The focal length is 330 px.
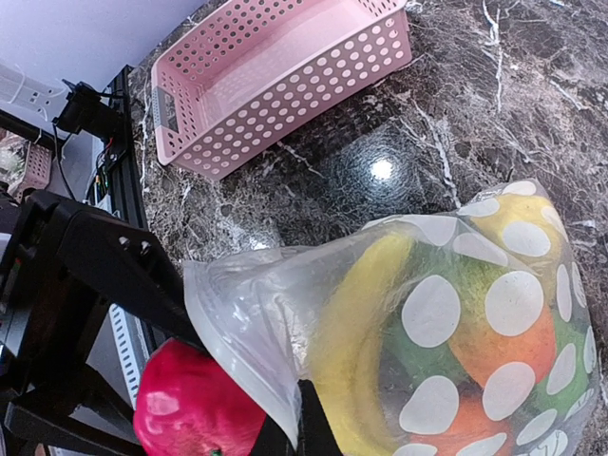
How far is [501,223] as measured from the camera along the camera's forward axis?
0.172 m

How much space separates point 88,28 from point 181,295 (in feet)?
2.386

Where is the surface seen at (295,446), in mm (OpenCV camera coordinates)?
(0, 50, 64)

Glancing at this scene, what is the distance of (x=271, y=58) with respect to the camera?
39.9 cm

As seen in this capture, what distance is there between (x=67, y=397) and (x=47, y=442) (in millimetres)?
27

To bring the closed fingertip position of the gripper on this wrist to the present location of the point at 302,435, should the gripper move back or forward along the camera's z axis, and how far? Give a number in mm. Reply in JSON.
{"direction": "back", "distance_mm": 29}

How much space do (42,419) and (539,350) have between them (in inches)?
9.99

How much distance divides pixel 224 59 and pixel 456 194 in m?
0.369

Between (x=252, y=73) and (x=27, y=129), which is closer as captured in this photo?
(x=252, y=73)

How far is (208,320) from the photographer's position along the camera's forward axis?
95 mm

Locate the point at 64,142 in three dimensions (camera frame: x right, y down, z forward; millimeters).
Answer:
(-623, -231, 705)

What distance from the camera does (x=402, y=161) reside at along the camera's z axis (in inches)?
11.26

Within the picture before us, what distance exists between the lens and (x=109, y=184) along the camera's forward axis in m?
0.511

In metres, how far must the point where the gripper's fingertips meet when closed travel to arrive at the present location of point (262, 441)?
0.034

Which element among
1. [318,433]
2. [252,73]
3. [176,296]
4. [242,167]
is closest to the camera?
[318,433]

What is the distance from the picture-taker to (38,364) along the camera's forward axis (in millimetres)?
110

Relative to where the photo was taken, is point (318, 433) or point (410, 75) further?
point (410, 75)

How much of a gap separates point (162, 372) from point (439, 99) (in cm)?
31.7

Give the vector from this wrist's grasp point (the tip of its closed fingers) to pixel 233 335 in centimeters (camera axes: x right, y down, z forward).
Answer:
(-1.9, -2.0, 0.0)

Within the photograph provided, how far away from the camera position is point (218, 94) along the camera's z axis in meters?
0.426

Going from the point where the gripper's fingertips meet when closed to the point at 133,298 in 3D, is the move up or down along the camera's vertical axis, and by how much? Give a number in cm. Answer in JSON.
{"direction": "up", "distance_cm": 2.7}

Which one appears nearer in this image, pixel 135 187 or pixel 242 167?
pixel 242 167

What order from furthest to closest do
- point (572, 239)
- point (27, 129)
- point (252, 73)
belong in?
point (27, 129) → point (252, 73) → point (572, 239)

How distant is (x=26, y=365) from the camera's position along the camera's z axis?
98 mm

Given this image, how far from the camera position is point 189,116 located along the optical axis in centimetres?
40.0

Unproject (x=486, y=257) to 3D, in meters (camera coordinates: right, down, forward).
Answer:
(0.112, 0.017, 0.167)

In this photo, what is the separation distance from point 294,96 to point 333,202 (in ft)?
0.362
